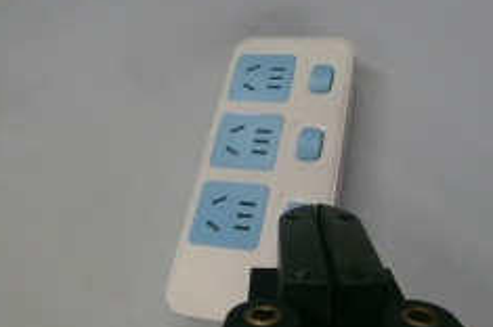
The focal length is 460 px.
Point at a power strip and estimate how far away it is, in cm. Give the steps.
Location: (265, 179)
Opposite edges: (201, 159), (338, 197)
Apparent size = sqrt((338 - 201)^2 + (197 - 159)^2) = 142 px
Actual size ≈ 7.3 cm
Depth = focal length * actual size / apparent size = 460 * 7.3 / 142 = 23.6 cm
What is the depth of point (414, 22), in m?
0.285
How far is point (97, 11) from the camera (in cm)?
35.2
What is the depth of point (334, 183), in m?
0.215
